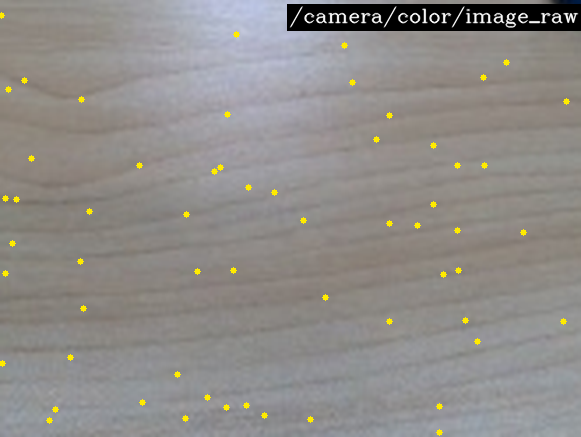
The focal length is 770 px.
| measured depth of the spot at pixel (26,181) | 5.5 in. |
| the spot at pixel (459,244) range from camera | 6.1 in. |
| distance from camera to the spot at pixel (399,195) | 6.2 in. |
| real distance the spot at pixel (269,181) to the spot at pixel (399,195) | 1.1 in. |
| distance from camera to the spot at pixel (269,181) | 6.0 in. |
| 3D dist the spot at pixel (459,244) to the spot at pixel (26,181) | 3.3 in. |
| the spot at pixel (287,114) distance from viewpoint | 6.5 in. |
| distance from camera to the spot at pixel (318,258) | 5.7 in. |
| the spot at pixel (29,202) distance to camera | 5.4 in. |
